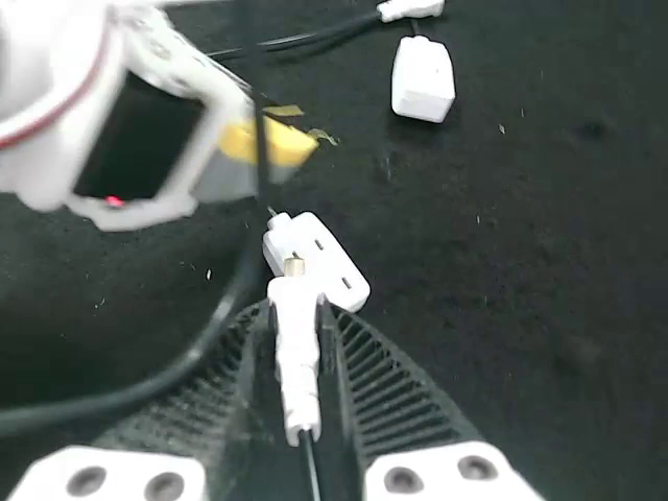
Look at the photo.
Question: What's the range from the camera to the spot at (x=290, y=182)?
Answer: 9.3 inches

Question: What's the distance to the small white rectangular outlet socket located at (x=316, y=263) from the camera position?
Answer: 8.0 inches

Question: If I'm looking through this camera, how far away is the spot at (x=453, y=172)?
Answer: 9.9 inches

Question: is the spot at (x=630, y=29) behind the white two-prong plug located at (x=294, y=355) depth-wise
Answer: yes

